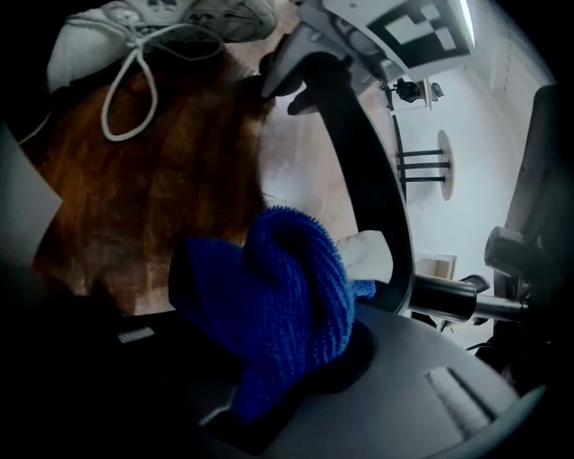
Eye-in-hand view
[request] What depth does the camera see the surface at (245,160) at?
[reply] 6.1 inches
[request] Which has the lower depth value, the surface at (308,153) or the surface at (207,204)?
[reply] the surface at (207,204)
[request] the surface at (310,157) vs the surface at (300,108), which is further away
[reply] the surface at (310,157)
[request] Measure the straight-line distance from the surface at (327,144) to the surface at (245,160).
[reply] 8.2 inches
